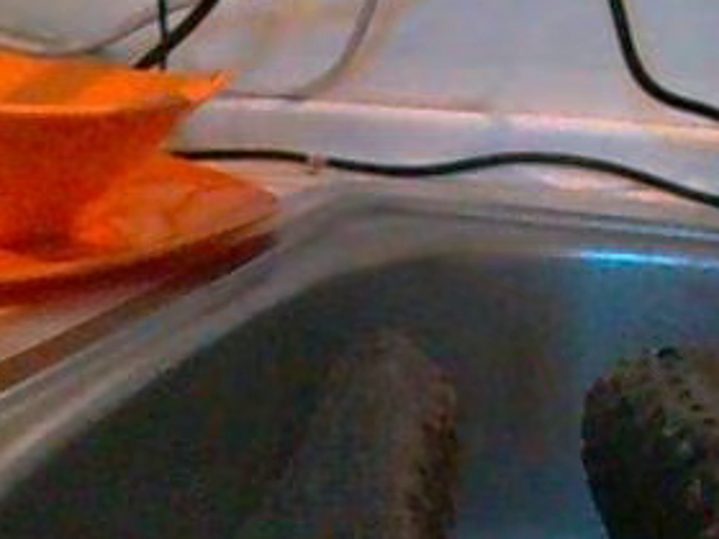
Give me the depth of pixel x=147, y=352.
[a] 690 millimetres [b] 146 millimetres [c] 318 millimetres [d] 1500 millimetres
c
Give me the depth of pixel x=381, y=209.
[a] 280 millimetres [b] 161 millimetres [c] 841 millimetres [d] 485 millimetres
d
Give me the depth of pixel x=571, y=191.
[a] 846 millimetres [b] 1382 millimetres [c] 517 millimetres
c
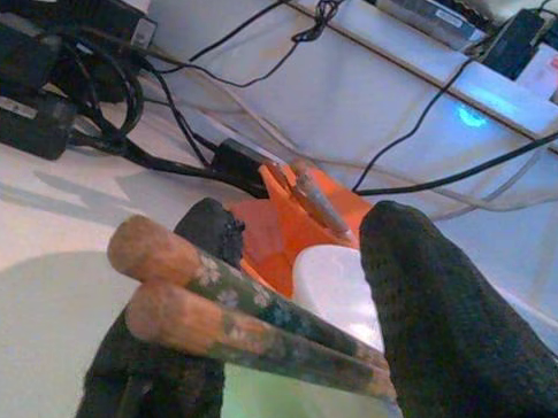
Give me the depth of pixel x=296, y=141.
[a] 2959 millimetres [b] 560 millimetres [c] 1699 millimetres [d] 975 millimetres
b
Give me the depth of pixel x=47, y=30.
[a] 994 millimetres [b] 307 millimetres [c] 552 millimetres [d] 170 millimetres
b
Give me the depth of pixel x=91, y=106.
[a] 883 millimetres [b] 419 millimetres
b
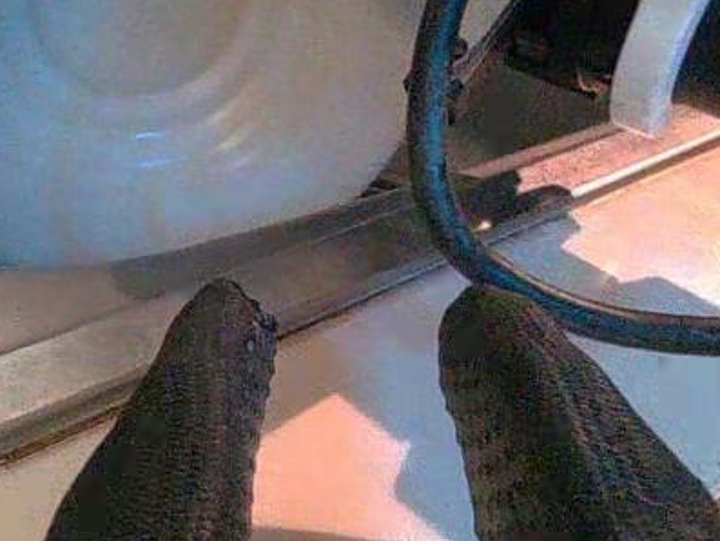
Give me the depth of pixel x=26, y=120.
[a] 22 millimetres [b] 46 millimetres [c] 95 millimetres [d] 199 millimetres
d
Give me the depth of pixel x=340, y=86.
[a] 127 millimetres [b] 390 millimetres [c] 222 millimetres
c
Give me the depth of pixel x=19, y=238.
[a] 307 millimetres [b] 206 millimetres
b
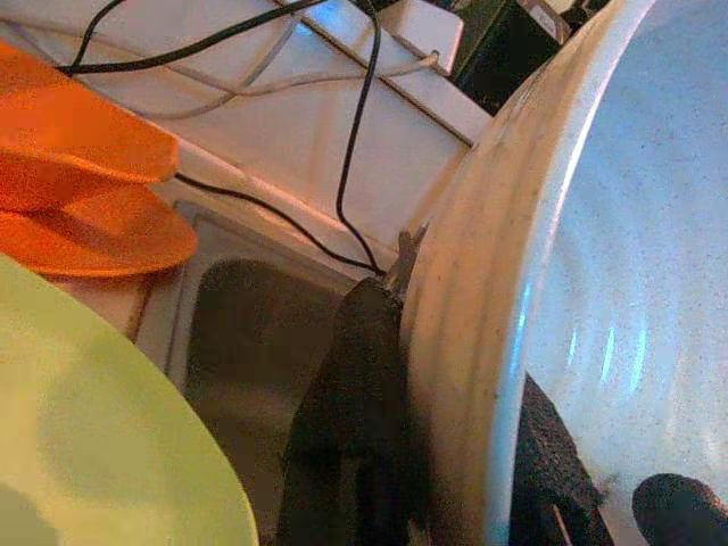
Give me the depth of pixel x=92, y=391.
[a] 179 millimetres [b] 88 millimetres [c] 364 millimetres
a
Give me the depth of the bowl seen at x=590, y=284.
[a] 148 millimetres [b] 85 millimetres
a
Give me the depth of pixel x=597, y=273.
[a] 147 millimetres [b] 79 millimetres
a
